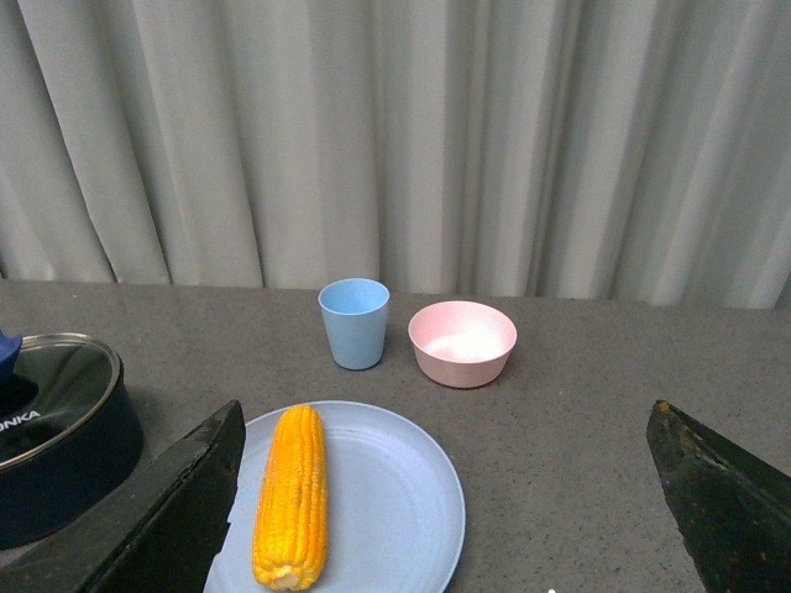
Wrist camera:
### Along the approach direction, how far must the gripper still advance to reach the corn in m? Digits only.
0.166

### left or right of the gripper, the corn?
left

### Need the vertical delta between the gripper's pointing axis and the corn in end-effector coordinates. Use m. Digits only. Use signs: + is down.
+0.234

